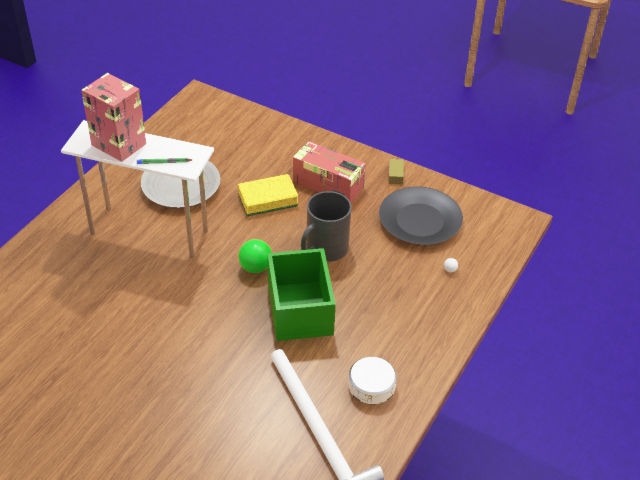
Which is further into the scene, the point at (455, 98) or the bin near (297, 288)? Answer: The point at (455, 98).
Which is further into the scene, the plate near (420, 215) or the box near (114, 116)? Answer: The plate.
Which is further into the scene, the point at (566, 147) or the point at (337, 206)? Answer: The point at (566, 147).
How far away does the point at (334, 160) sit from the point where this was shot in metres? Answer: 2.1 metres.
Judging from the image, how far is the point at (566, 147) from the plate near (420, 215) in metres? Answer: 1.5 metres.
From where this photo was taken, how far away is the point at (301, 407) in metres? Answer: 1.7 metres.
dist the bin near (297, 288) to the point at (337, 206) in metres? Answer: 0.2 metres.
